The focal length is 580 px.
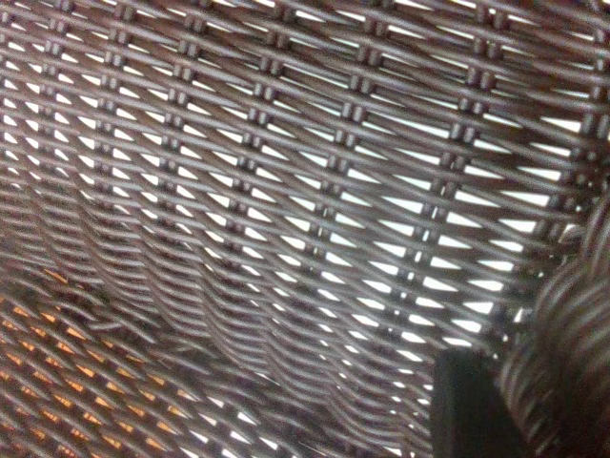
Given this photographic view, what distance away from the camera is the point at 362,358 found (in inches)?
6.80

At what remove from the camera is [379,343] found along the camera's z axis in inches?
6.58
